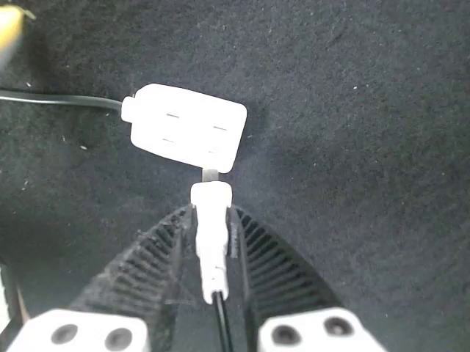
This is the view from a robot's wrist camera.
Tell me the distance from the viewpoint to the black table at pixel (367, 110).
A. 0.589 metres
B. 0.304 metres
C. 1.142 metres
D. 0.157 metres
D
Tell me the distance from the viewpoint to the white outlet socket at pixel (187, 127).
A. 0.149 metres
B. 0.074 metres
A
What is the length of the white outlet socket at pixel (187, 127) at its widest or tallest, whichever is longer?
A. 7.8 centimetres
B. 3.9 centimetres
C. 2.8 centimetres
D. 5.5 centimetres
D
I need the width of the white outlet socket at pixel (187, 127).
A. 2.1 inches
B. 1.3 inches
B
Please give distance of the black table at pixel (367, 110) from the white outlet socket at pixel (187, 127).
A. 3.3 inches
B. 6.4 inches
A
